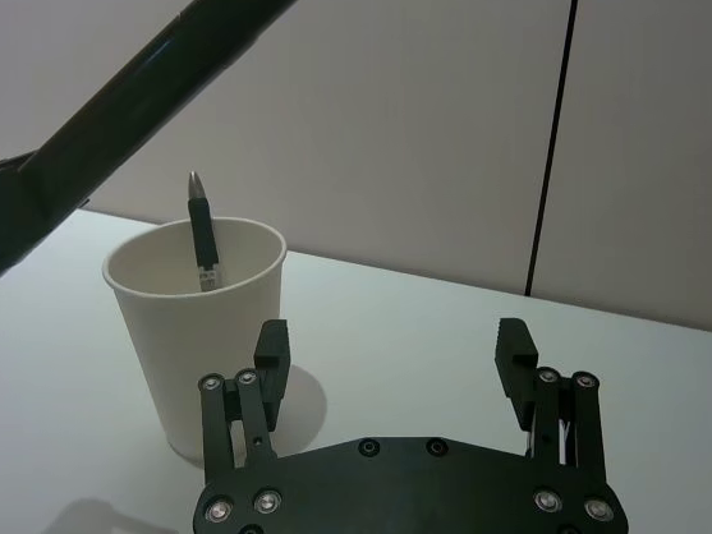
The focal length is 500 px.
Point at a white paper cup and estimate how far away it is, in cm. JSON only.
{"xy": [189, 332], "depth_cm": 22.3}
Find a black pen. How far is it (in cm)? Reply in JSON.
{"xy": [207, 256], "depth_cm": 28.0}
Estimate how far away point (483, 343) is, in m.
0.375
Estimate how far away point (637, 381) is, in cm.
33.9
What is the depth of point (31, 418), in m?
0.297
